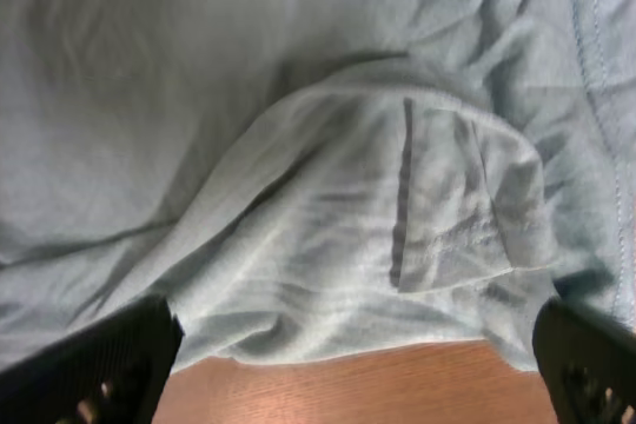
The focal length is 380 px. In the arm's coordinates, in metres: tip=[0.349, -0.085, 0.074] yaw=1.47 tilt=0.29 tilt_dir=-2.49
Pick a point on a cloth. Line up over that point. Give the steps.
Cloth: at (343, 169)
Going straight down, the gripper lands at: (393, 247)
Offset right in the image ~ -0.023 m
Offset up in the image ~ 0.036 m
Image right, in the arm's axes = (cos(yaw), sin(yaw)) = (cos(1.47), sin(1.47)) = (0.101, 0.995)
Image up, in the arm's axes = (-sin(yaw), cos(yaw)) = (-0.995, 0.101)
Move = offset right * image right + offset up * image up = -0.023 * (0.101, 0.995) + 0.036 * (-0.995, 0.101) = (-0.038, -0.019) m
New position = tip + move = (0.349, -0.085) + (-0.038, -0.019) = (0.311, -0.104) m
Distance to move = sqrt((-0.038)**2 + (-0.019)**2) = 0.042 m
Lined up before moving (within 0.02 m)? 0.042 >= 0.02, so no
